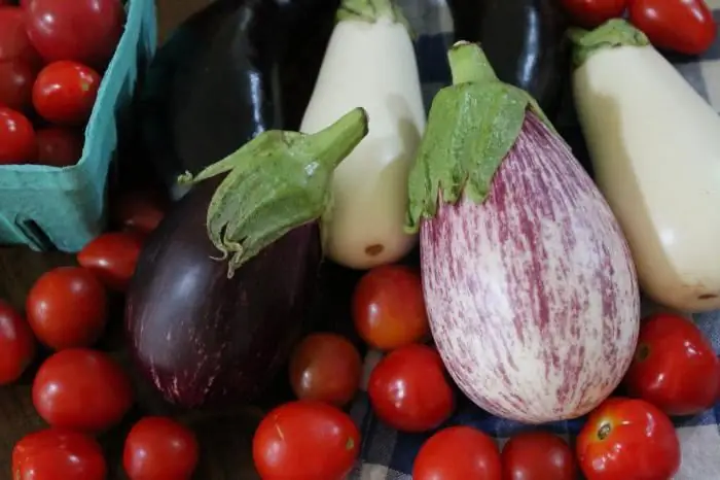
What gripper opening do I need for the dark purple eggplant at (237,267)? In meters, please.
0.057 m.
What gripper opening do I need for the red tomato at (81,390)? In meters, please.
0.028 m.
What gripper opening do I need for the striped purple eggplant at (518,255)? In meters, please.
0.067 m.
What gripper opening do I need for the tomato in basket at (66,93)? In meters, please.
0.025 m.
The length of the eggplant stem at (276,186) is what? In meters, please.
0.066 m.
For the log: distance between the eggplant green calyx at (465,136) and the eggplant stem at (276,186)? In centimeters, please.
6.6 cm.
